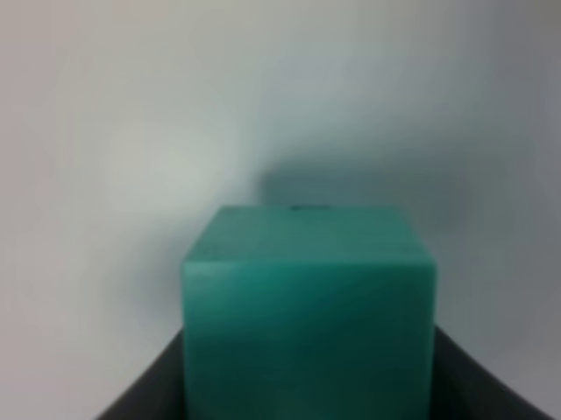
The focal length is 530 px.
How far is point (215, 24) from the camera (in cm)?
13.0
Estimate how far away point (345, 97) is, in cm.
13.3
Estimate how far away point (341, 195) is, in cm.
13.8
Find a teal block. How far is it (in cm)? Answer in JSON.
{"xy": [308, 301], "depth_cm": 9.2}
